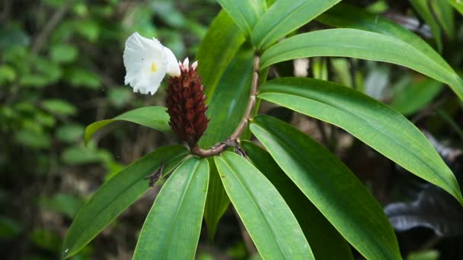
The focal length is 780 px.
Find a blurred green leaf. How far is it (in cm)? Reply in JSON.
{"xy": [137, 118], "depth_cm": 84.6}
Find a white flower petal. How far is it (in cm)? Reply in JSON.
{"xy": [146, 63], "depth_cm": 78.1}
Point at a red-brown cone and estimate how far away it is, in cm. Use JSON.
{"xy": [186, 105], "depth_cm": 78.7}
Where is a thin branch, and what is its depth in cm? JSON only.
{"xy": [242, 123], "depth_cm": 82.9}
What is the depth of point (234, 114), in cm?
86.9
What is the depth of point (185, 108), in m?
0.789
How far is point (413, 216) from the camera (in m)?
1.064
